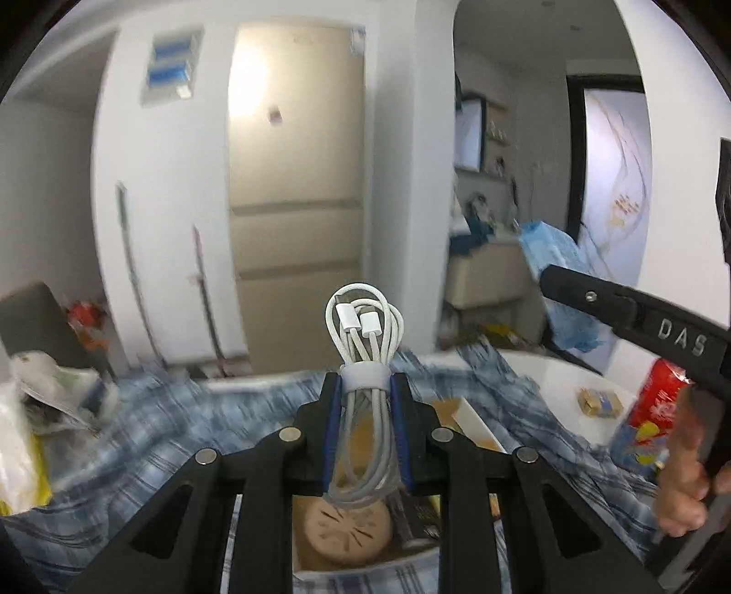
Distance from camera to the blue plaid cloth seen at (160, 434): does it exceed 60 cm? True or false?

False

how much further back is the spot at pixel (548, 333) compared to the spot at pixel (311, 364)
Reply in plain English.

Measured from the camera, the spot at pixel (548, 333) sits behind the spot at pixel (311, 364) by 56.7 cm.

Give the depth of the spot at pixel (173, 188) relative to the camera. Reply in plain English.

In camera coordinates, the spot at pixel (173, 188) has a depth of 113.3 cm.

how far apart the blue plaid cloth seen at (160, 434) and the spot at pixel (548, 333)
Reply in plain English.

Going straight from the blue plaid cloth seen at (160, 434) to the spot at pixel (548, 333) covers 230.2 cm.

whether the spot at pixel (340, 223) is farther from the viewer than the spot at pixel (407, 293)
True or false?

False

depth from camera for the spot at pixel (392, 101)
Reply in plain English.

The camera is separated from the spot at pixel (392, 101) by 117.2 cm.

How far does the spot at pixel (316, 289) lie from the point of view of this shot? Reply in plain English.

The distance from the camera to the spot at pixel (316, 289) comes out to 113.6 cm.

